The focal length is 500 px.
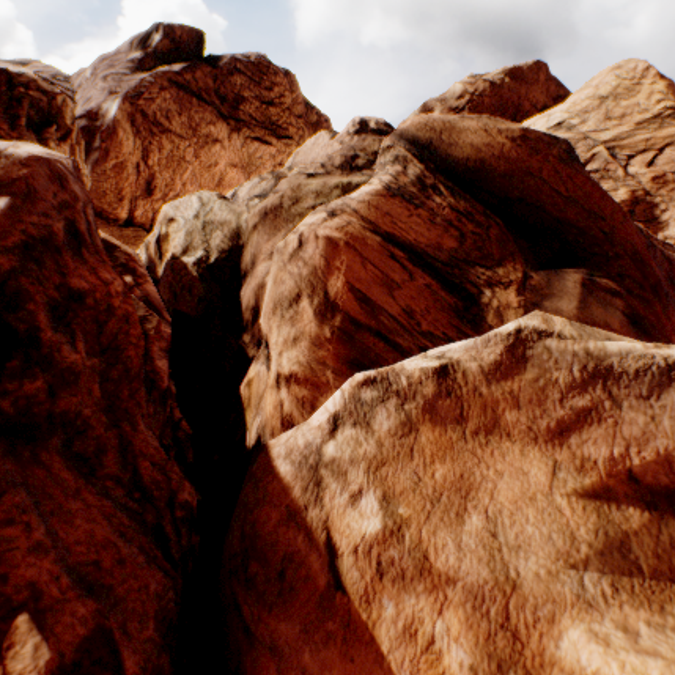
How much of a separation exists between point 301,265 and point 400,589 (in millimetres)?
5623

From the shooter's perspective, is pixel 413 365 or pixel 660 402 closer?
pixel 660 402

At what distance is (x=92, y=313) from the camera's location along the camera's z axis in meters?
5.80

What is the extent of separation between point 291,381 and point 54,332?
140 inches

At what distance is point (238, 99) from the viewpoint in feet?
115

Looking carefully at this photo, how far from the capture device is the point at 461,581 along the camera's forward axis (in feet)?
13.8

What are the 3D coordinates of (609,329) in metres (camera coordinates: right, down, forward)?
(4.96, -0.14, 8.82)

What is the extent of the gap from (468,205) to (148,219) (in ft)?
83.9

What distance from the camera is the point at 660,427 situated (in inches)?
163

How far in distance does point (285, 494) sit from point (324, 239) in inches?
185

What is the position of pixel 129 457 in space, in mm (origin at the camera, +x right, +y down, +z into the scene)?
(-2438, 1424, 6123)

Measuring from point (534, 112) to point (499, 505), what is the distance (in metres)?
66.2

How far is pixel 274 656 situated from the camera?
15.0ft

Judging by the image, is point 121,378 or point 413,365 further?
point 121,378

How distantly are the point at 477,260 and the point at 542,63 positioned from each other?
64056 millimetres

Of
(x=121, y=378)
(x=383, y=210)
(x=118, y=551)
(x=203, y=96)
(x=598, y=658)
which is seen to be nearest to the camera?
(x=598, y=658)

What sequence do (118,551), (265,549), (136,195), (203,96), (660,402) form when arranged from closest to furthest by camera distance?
(660,402), (118,551), (265,549), (136,195), (203,96)

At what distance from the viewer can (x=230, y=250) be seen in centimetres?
1329

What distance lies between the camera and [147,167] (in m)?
30.5

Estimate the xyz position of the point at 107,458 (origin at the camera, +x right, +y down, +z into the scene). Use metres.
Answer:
(-2.53, 1.35, 5.75)

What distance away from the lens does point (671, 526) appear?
4.06 metres

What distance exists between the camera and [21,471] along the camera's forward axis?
4.21 metres

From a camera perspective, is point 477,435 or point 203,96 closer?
point 477,435
